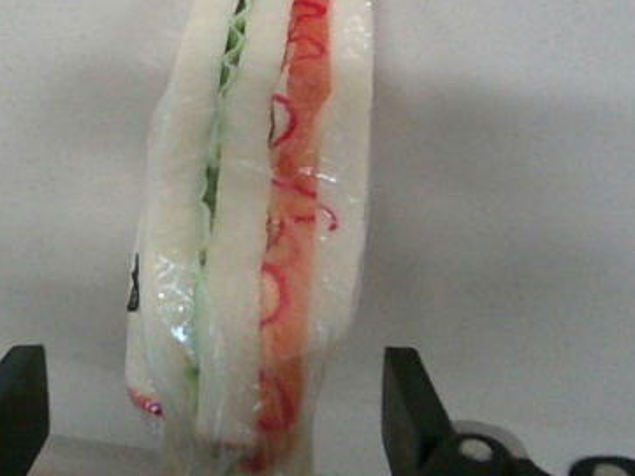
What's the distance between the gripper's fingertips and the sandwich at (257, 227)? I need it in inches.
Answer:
1.5 in
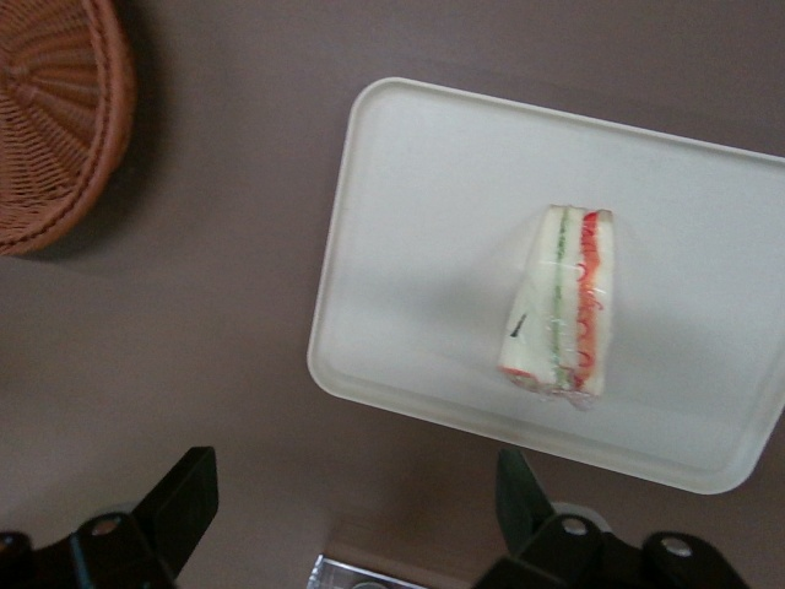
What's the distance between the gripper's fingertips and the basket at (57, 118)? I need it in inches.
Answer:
16.1 in
